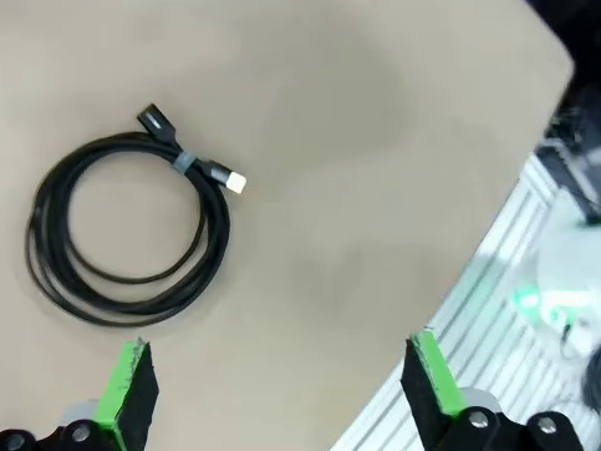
### Which one is less deep in the scene, the surface at [434, 221] or the surface at [23, 191]?
The surface at [23, 191].

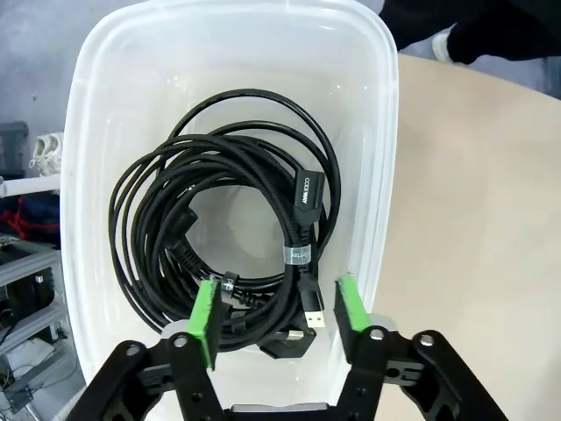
### Which one is less deep in the scene, the surface at [198, 358] or the surface at [86, 50]?
The surface at [198, 358].

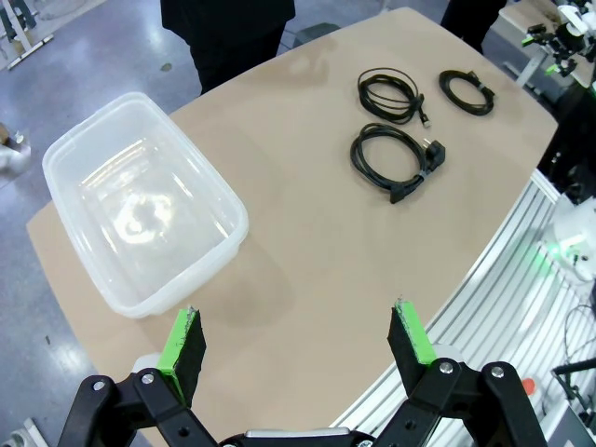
### Which one is less deep in the scene, the surface at [89, 321] or the surface at [549, 370]?
The surface at [89, 321].

